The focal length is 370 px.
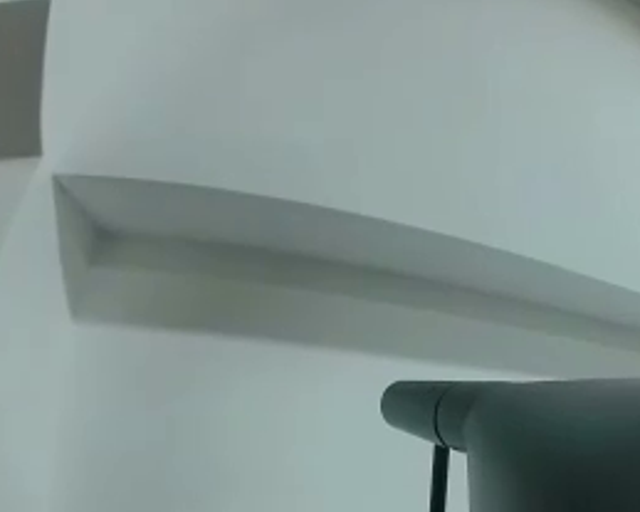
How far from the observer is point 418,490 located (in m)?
0.491

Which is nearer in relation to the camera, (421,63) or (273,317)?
(273,317)

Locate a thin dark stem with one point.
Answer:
[438,498]

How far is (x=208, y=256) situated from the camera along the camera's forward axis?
0.666m

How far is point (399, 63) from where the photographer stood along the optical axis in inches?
27.40

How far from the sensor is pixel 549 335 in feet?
2.087

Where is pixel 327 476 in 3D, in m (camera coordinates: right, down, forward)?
(-0.009, 0.316, 0.504)

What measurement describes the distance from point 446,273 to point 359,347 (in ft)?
0.650

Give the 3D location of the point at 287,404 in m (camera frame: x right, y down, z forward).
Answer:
(-0.058, 0.215, 0.556)

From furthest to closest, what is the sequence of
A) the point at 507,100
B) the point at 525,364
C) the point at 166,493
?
the point at 507,100 → the point at 525,364 → the point at 166,493

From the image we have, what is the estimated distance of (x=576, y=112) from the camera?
2.394 ft

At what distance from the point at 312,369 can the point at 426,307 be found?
0.738 ft

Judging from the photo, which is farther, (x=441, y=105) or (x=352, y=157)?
(x=441, y=105)

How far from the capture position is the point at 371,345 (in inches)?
23.86

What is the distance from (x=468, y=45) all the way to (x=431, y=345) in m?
0.643

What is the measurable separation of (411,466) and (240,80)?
66.0 cm

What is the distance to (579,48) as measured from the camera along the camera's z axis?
2.910 feet

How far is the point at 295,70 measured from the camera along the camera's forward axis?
65.4 cm
